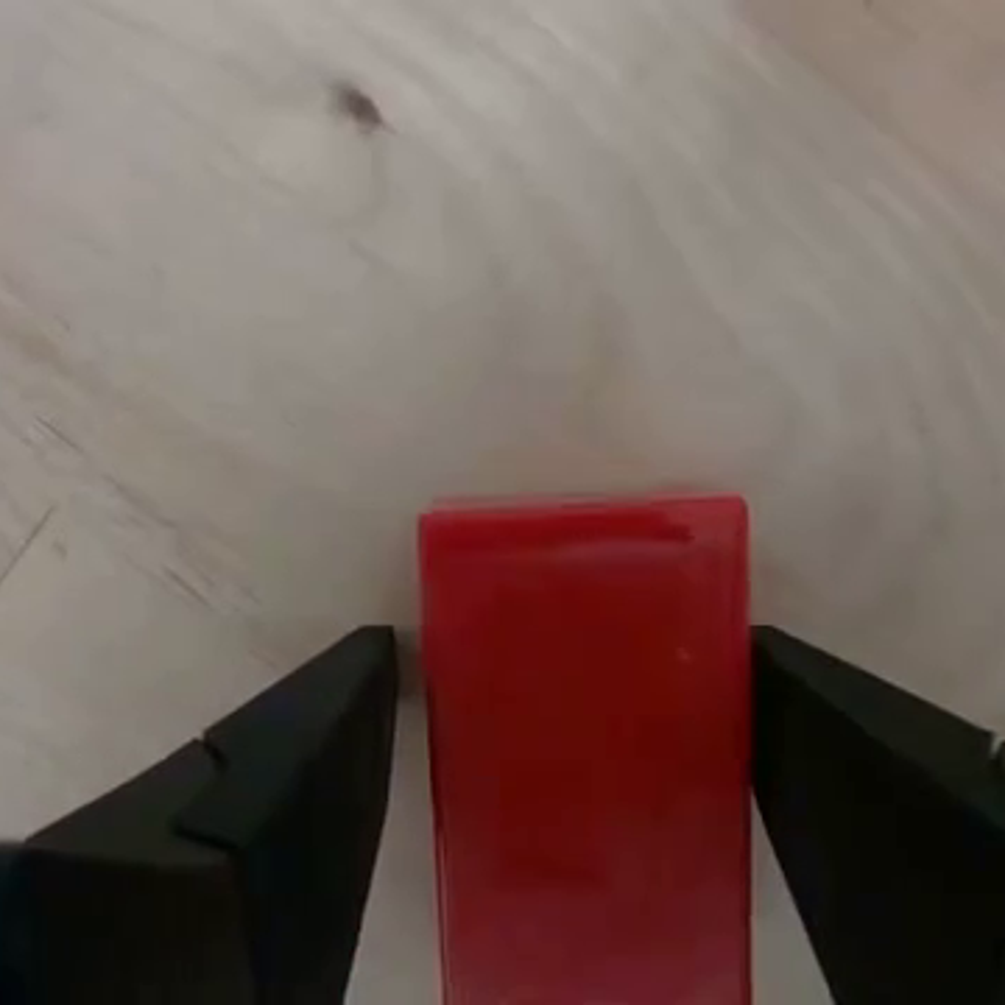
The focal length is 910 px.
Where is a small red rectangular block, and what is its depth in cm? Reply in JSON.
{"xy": [587, 596], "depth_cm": 9.3}
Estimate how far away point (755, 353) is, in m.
0.11
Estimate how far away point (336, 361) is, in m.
0.11
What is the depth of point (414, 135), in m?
0.11
